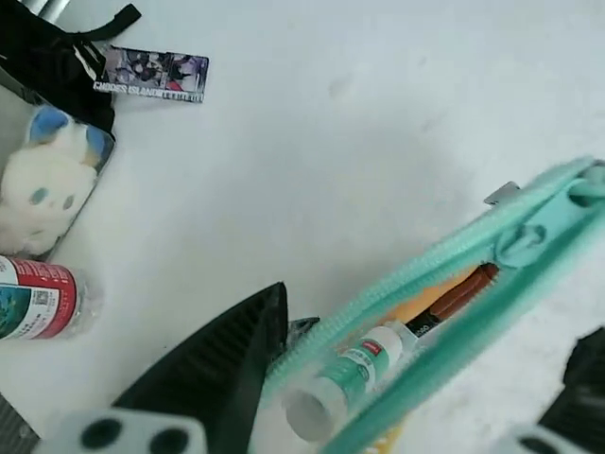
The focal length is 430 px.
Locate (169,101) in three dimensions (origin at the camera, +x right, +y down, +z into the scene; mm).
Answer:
(-137, -121, 412)

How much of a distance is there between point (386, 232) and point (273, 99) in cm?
15.8

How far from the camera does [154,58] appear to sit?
0.398 metres

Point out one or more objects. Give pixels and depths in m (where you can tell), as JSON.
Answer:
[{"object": "green label", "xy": [345, 383]}, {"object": "black strap", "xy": [113, 25], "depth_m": 0.444}, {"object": "brown pen", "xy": [454, 294]}, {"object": "pouch", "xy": [444, 313]}, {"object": "white plush toy", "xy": [47, 181], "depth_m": 0.359}, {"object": "red-labelled bottle", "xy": [38, 298], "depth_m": 0.317}]

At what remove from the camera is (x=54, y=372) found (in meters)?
0.374

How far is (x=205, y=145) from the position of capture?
1.271 ft

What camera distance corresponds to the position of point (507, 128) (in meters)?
0.312

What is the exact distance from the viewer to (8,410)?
37.8cm

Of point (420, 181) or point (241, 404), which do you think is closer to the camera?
point (241, 404)

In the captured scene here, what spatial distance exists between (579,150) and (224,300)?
0.283 metres

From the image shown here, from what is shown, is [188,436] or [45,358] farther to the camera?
[45,358]

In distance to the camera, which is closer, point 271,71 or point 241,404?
point 241,404

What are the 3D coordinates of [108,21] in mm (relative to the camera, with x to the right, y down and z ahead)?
(-220, -222, 461)

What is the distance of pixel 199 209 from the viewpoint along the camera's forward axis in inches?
14.67

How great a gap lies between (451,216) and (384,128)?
89 millimetres

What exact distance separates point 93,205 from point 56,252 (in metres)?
0.055

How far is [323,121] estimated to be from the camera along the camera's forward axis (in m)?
0.359

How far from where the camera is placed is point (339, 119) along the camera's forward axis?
13.95 inches
